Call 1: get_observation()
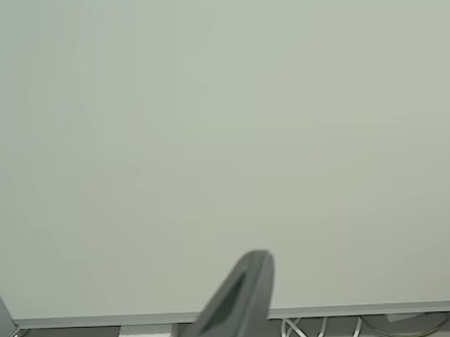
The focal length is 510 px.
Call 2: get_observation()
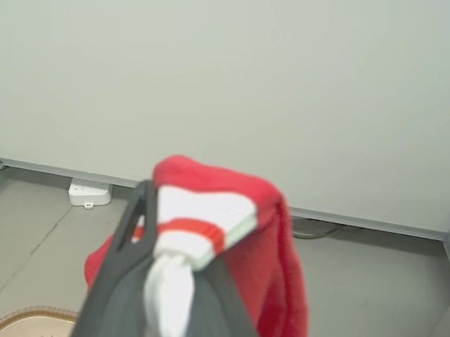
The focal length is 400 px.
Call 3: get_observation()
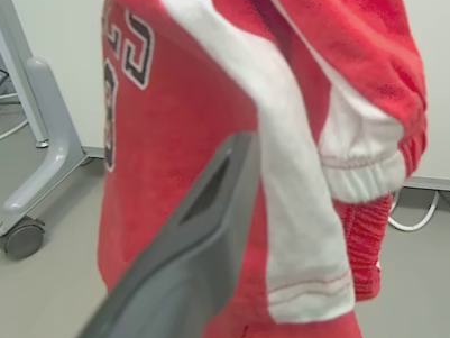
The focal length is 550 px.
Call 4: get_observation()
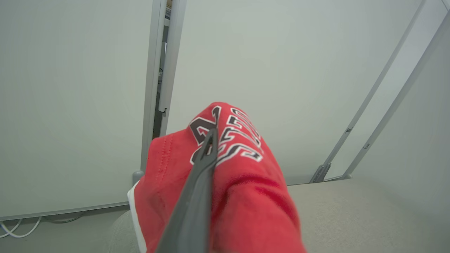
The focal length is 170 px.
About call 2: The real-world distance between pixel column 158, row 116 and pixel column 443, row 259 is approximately 59.0 cm.
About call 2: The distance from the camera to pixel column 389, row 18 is 53.7 cm.
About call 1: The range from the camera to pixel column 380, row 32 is 59.9 cm.
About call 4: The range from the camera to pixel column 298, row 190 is 58.2 cm.
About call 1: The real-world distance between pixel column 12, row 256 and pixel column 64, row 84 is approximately 32.0 cm.
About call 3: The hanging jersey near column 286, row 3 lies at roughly 11.8 cm from the camera.
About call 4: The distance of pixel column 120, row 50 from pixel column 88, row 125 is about 23.5 cm.
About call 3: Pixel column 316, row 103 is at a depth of 12.8 cm.
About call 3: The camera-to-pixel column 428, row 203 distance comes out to 83.1 cm.
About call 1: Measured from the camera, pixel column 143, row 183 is 77.7 cm away.
